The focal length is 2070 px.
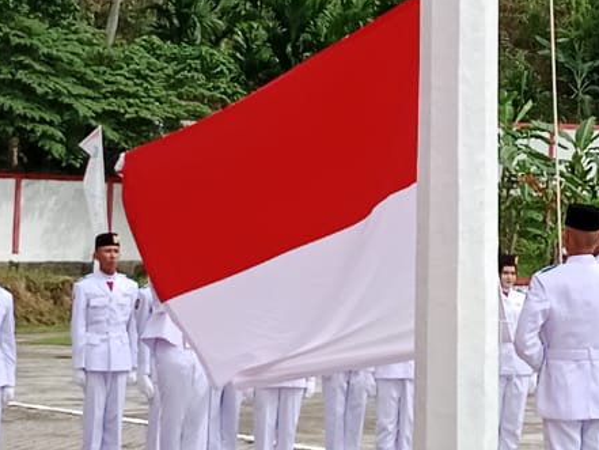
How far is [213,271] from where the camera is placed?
12.0 m

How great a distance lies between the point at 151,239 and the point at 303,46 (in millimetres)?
32980

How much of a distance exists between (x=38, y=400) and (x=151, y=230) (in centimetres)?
1170

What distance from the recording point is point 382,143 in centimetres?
1166

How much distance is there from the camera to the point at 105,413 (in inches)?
602

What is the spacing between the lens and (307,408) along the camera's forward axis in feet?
75.4

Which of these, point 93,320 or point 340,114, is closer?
point 340,114

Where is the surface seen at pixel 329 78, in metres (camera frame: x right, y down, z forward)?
(0.17, -0.83, 11.72)

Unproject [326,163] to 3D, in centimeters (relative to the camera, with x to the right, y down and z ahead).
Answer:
(15, -35, 1178)

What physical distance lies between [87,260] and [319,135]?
3262 cm

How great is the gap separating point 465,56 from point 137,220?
2.57 meters

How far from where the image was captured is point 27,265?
42523 mm

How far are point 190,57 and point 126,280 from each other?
1140 inches

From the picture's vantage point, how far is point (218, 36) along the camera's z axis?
4825 cm

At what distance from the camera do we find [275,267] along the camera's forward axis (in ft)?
38.5

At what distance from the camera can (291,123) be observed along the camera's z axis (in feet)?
38.8

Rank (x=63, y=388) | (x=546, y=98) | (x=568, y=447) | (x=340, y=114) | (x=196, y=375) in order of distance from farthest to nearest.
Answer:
(x=546, y=98), (x=63, y=388), (x=196, y=375), (x=340, y=114), (x=568, y=447)

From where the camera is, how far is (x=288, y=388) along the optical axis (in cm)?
1503

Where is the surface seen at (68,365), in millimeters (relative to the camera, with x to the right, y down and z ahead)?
(-3246, 1976, 29806)

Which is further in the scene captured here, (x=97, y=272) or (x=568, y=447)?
(x=97, y=272)

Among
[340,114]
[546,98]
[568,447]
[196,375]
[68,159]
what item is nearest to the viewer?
[568,447]

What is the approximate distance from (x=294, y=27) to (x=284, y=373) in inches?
1317

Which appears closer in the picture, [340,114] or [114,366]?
[340,114]
